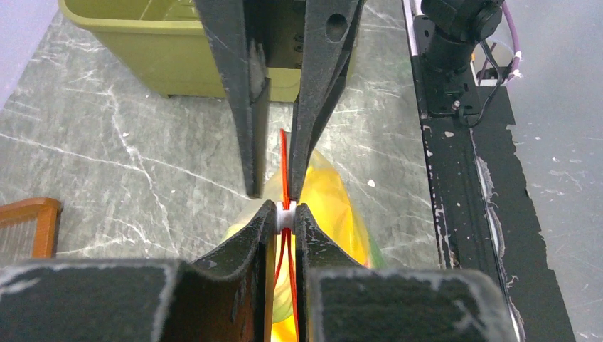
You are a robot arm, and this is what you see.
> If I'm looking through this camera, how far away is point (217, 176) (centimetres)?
Relative to the camera, point (217, 176) sits at a depth of 43.3 centimetres.
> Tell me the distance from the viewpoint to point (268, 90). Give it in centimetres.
The depth of point (268, 90) is 14.5 centimetres.
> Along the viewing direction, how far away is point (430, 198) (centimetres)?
The distance between the lens and point (430, 198) is 38.9 centimetres.
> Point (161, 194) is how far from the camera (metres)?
The distance between the lens and point (161, 194) is 0.431 metres.
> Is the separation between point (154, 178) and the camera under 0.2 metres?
No.
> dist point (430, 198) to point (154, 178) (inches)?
The 3D distance between point (430, 198) and point (154, 178) comes to 15.0 inches.
